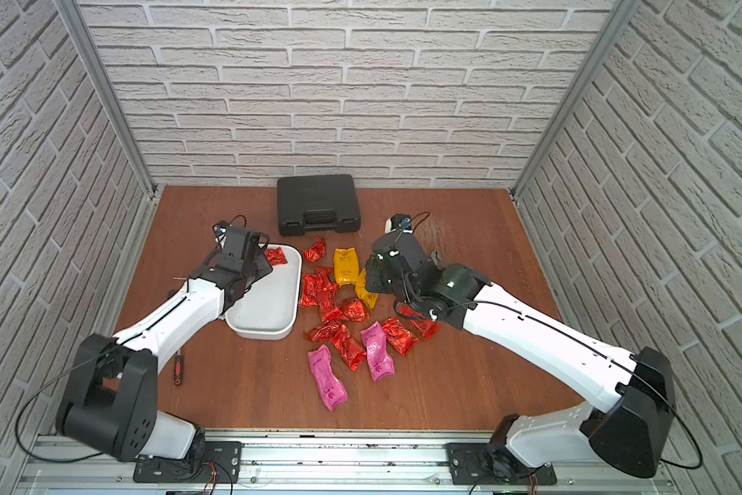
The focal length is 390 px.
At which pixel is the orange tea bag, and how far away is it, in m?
(343, 259), 1.026 m
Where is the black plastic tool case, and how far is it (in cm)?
(305, 202), 117.7 cm
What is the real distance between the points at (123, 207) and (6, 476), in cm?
66.1
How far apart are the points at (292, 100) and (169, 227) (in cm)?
51.0
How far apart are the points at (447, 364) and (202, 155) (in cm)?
88.2
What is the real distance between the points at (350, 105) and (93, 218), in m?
0.721
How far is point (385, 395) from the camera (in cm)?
84.1
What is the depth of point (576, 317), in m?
1.003
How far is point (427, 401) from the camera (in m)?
0.832
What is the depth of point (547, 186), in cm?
112.7
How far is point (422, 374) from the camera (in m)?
0.871
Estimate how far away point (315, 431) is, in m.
0.817
